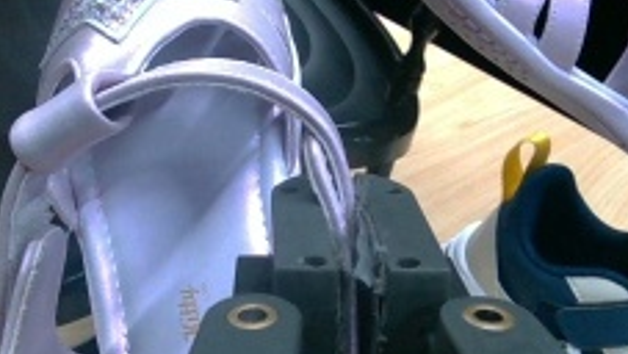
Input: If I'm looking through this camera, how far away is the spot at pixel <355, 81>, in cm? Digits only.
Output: 34.7
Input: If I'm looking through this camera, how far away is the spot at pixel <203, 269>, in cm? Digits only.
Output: 12.6
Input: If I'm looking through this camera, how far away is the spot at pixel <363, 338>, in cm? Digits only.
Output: 8.9
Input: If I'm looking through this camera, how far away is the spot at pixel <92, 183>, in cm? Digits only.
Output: 13.1
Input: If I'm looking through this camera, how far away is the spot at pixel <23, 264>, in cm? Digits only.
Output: 12.2
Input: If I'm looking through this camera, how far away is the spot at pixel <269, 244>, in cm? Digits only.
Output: 12.8
